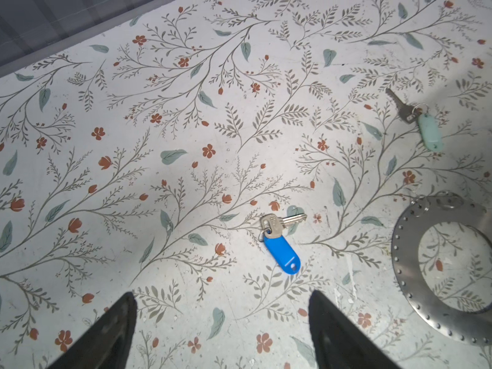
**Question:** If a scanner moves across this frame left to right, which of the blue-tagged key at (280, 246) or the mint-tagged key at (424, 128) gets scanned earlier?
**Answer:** the blue-tagged key

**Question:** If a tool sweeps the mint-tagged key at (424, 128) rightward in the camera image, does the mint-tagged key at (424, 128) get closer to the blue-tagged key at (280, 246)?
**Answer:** no

